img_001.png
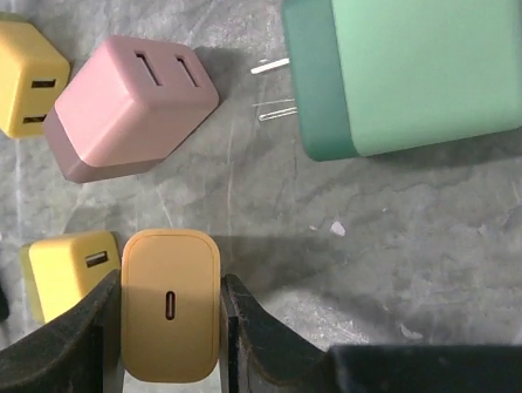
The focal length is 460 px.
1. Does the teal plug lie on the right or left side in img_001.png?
Right
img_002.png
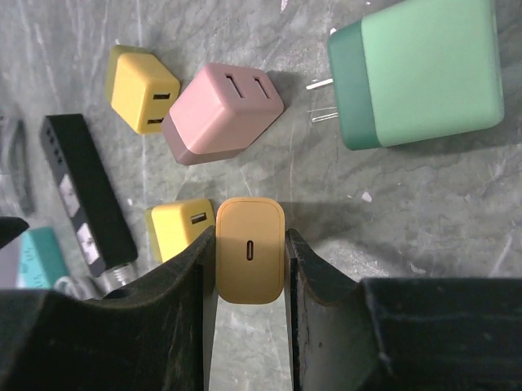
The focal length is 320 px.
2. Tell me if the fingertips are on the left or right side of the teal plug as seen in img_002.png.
Left
